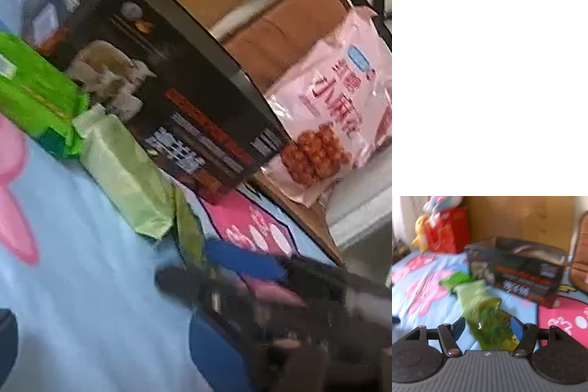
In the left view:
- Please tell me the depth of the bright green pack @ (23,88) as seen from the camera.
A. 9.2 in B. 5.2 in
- A
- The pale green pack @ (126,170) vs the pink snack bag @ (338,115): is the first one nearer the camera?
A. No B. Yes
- B
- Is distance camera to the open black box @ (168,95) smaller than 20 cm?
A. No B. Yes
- A
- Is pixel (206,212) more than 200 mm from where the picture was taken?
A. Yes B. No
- A
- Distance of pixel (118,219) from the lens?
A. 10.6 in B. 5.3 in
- A
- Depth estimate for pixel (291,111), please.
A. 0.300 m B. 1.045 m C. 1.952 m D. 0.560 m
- D
